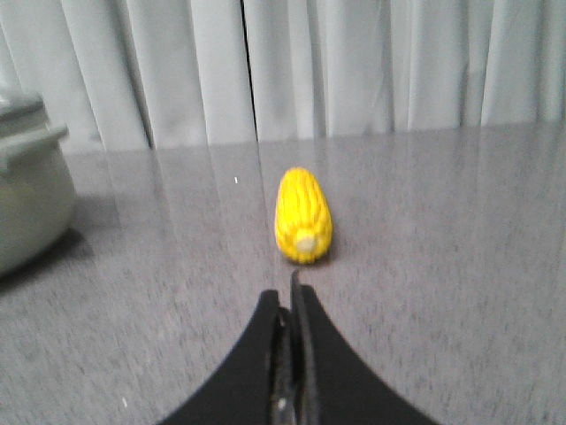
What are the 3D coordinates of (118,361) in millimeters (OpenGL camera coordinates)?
(-107, -105, -290)

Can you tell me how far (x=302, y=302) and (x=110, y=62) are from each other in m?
0.745

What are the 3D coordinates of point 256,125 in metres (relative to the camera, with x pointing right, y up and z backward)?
(-0.044, 0.139, -0.786)

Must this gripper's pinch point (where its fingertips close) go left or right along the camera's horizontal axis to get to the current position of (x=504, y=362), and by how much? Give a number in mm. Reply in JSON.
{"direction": "right", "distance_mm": 130}

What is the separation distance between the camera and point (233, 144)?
31.20 inches

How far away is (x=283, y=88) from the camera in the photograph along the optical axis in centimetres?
75.1

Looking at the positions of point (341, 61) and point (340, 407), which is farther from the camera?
point (341, 61)

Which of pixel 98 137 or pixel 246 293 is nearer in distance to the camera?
pixel 246 293

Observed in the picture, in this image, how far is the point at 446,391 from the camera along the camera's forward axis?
24.5 cm

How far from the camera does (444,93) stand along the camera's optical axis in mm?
738

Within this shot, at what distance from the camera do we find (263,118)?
77.0 cm

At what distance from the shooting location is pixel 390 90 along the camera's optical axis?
0.743 meters

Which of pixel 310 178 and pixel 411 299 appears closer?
pixel 411 299

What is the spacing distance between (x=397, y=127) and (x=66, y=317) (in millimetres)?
611

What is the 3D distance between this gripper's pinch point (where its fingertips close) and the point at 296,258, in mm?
261

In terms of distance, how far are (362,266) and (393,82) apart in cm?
46.5

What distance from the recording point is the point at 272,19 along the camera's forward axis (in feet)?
2.307

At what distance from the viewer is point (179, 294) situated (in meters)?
0.358

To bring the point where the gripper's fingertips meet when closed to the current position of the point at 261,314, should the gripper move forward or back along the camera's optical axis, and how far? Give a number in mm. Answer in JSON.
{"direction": "back", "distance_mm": 20}

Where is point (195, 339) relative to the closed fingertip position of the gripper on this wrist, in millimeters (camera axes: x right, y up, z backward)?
(-62, -63, -187)

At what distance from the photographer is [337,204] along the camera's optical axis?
1.642 feet

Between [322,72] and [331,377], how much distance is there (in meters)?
0.714

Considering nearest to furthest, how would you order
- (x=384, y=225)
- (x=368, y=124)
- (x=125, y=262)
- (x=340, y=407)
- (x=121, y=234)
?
(x=340, y=407) < (x=125, y=262) < (x=384, y=225) < (x=121, y=234) < (x=368, y=124)

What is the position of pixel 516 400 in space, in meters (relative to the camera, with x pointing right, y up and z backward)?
(0.127, -0.106, -0.235)

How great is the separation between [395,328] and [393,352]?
0.081ft

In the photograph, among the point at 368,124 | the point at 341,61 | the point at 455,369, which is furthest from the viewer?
the point at 368,124

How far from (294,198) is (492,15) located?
51.1 cm
